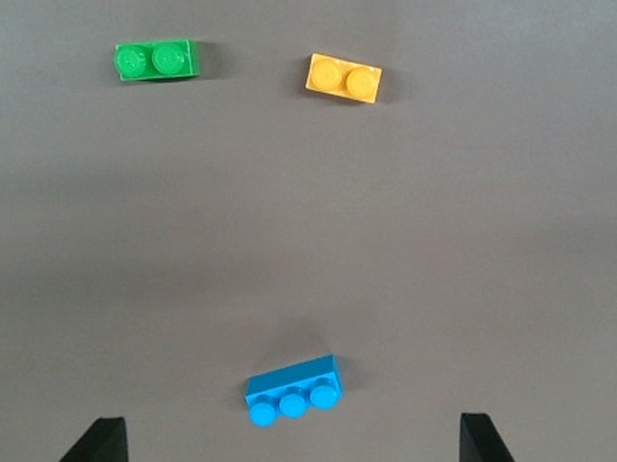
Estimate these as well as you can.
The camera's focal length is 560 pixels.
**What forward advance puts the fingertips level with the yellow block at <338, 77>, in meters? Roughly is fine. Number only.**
0.34

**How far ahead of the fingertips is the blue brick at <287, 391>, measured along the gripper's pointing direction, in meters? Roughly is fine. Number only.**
0.39

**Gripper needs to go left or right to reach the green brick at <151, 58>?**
left

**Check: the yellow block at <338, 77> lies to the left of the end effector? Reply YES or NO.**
NO

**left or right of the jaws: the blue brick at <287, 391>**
left

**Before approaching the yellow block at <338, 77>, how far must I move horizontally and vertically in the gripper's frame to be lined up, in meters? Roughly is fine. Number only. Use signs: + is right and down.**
(0.02, -0.15)

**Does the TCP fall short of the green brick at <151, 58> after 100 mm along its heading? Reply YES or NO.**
YES

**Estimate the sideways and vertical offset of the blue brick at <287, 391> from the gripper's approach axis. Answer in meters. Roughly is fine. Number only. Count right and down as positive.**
(-0.03, 0.15)

